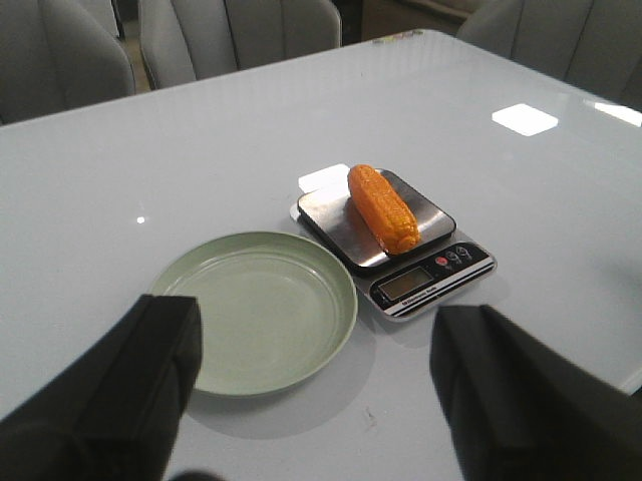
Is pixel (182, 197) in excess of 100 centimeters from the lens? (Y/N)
N
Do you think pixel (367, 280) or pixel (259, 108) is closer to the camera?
pixel (367, 280)
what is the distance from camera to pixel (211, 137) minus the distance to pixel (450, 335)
roughly 65.0 centimeters
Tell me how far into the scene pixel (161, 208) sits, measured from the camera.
roughly 61.2 centimeters
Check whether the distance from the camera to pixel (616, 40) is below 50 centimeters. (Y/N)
N
